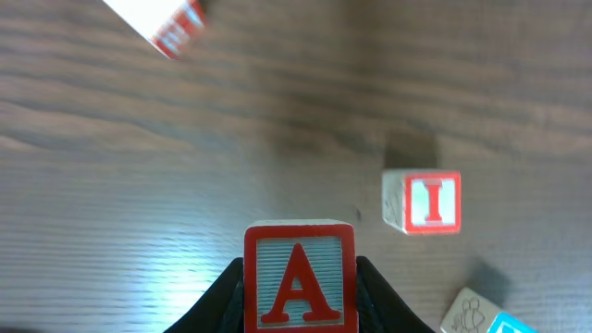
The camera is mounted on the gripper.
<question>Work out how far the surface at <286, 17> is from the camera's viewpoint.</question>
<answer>170 mm</answer>
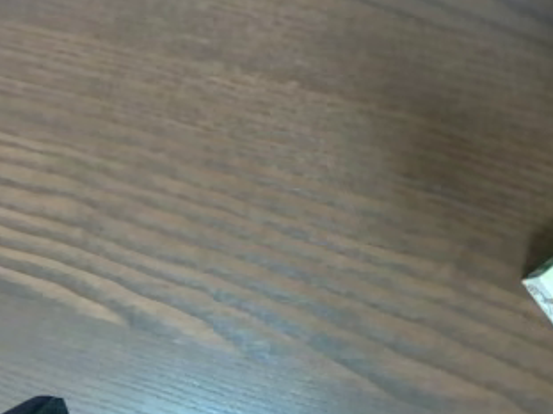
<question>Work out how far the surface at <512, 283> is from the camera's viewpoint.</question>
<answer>273 mm</answer>
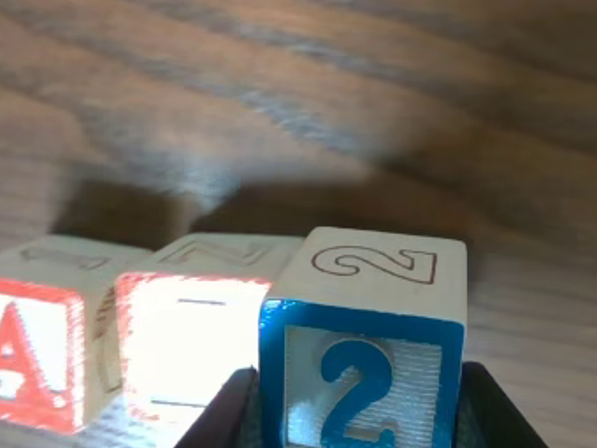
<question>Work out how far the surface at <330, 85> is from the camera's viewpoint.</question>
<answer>121 mm</answer>
